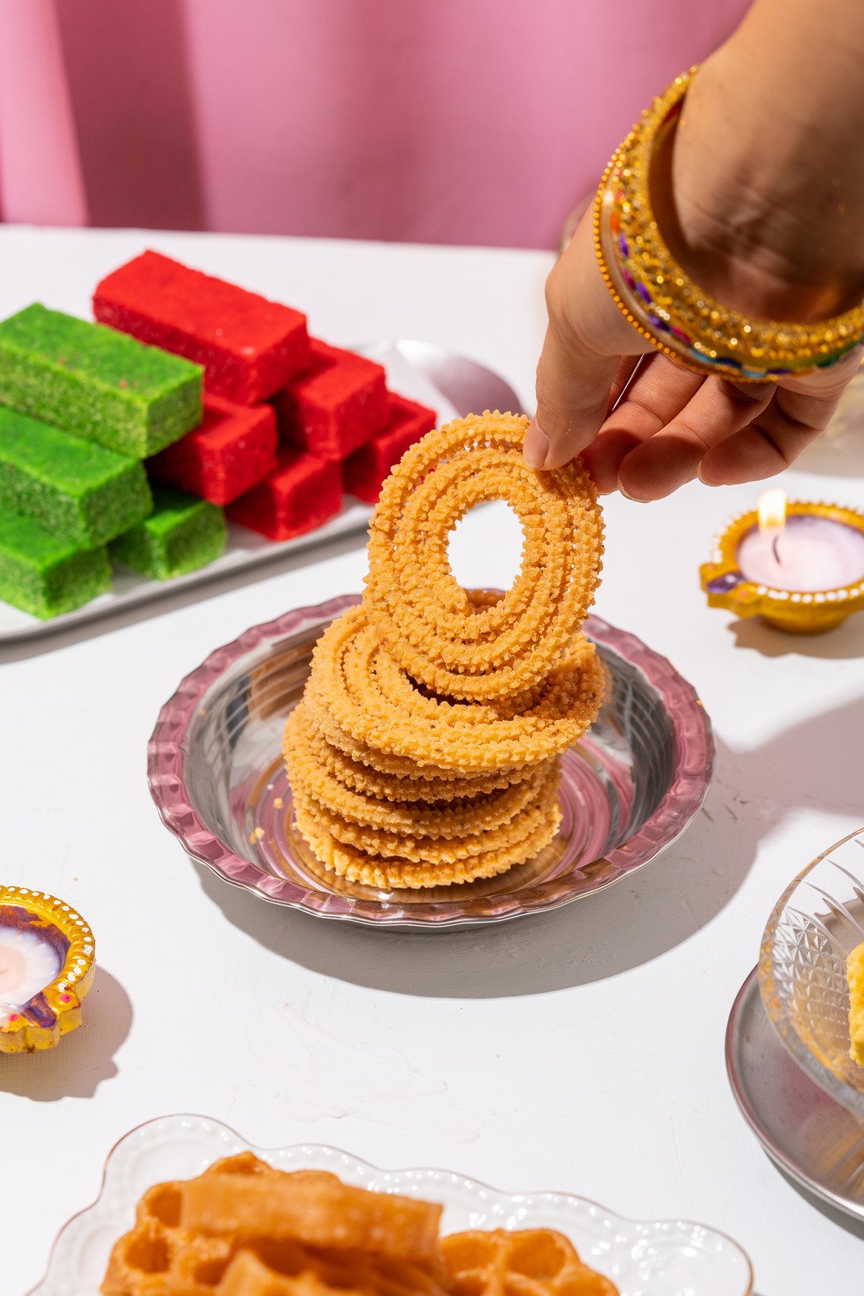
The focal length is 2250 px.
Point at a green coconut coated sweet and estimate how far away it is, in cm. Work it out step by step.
Position in the image: (172, 537)
Opposite edges: (114, 560), (224, 515)
Apparent span = sqrt((224 - 114)^2 + (560 - 515)^2) = 119 px
Physical span ≈ 4.2 cm
Distance from the camera = focal length * physical span / apparent span = 2250 * 4.2 / 119 = 79.4 cm
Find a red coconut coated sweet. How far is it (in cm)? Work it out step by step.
Position in the image: (207, 324)
Opposite edges: (104, 280), (304, 368)
Apparent span = sqrt((304 - 104)^2 + (368 - 280)^2) = 219 px
Physical span ≈ 8.0 cm
Distance from the camera = focal length * physical span / apparent span = 2250 * 8.0 / 219 = 82.2 cm
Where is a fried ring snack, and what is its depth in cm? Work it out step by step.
Position in the image: (438, 722)
Opposite edges: (306, 688), (589, 725)
Apparent span = sqrt((589 - 306)^2 + (725 - 688)^2) = 285 px
Physical span ≈ 8.0 cm
Distance from the camera = focal length * physical span / apparent span = 2250 * 8.0 / 285 = 63.2 cm
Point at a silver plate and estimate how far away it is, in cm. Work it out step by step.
Position in the image: (276, 859)
Opposite edges: (148, 774), (704, 790)
Apparent span = sqrt((704 - 148)^2 + (790 - 774)^2) = 556 px
Physical span ≈ 16.8 cm
Distance from the camera = focal length * physical span / apparent span = 2250 * 16.8 / 556 = 68.0 cm
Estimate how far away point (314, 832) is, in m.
0.657
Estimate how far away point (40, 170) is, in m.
1.098
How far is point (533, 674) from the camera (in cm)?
63.6
